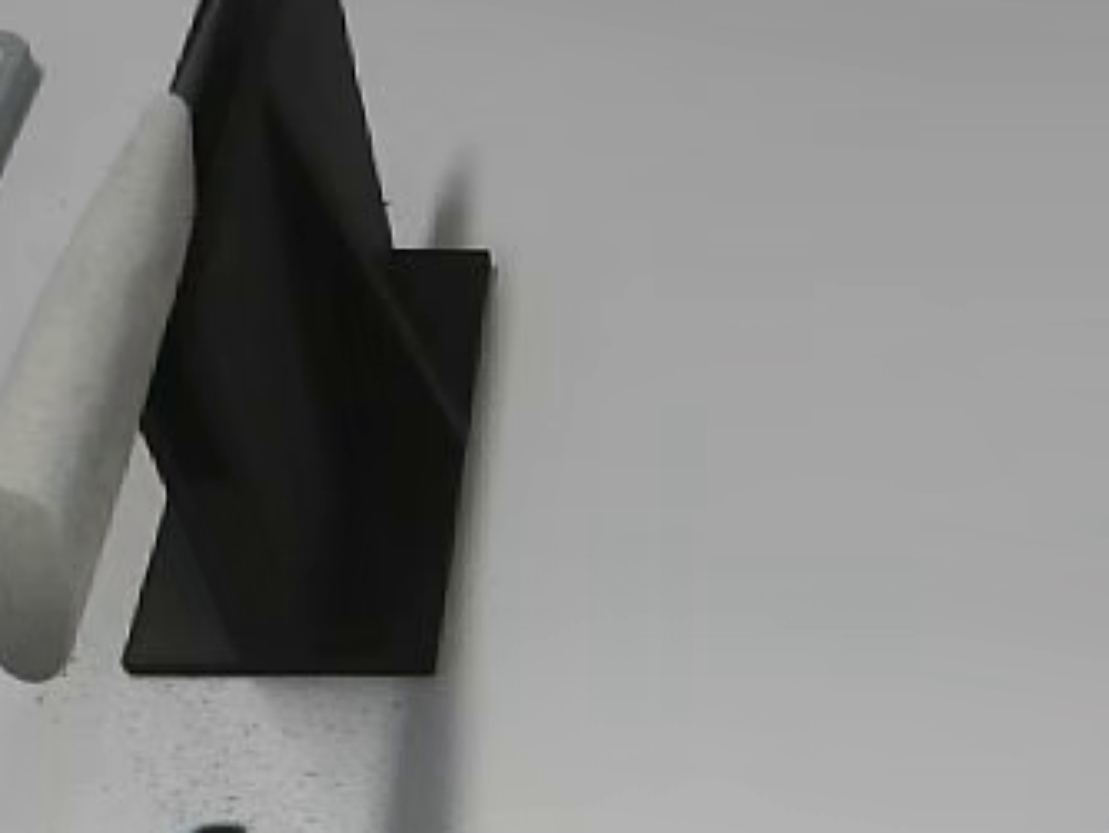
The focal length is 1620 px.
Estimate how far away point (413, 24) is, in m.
0.577
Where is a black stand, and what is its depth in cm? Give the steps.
Location: (313, 396)
Edges: (285, 673), (347, 42)
Apparent size = √((347 - 285)² + (673 - 42)²) = 634 px
Real size ≈ 16.9 cm
Depth = focal length × real size / apparent size = 1620 × 16.9 / 634 = 43.2 cm
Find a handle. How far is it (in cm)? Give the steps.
Location: (48, 472)
Edges: (15, 363), (142, 400)
Apparent size = √((142 - 15)² + (400 - 363)²) = 132 px
Real size ≈ 2.3 cm
Depth = focal length × real size / apparent size = 1620 × 2.3 / 132 = 28.2 cm
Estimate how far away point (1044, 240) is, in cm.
50.8
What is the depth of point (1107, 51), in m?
0.564
